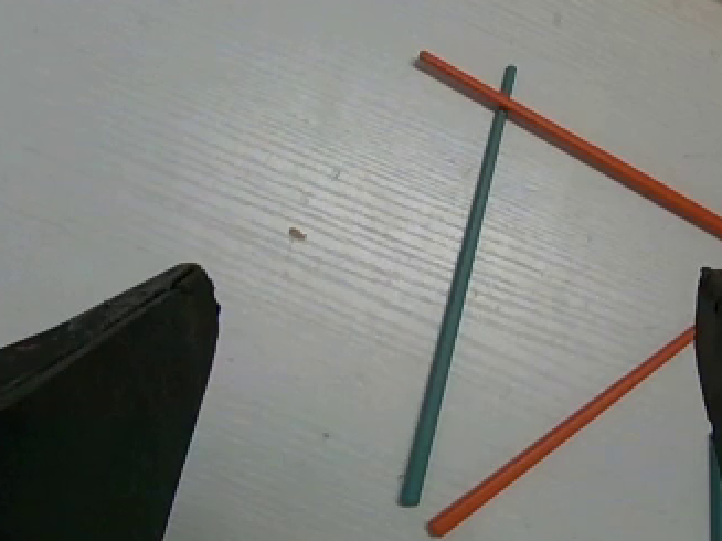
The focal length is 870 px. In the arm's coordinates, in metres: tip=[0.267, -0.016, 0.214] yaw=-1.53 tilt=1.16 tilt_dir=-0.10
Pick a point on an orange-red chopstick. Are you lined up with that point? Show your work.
Orange-red chopstick: at (526, 115)
Where the gripper would land if it went straight down: (314, 356)
Offset right in the image ≈ 0.085 m
Offset up in the image ≈ 0.104 m
Image right, in the arm's axes = (cos(yaw), sin(yaw)) = (cos(-1.53), sin(-1.53)) = (0.041, -0.999)
Image up, in the arm's axes = (-sin(yaw), cos(yaw)) = (0.999, 0.041)
Move = offset right × image right + offset up × image up = 0.085 × (0.041, -0.999) + 0.104 × (0.999, 0.041) = (0.107, -0.081) m
Target = tip + move = (0.267, -0.016) + (0.107, -0.081) = (0.374, -0.097) m
Length of the move = √(0.107² + (-0.081)²) = 0.134 m
Lined up (within 0.02 m)? 0.134 ≥ 0.02, so no
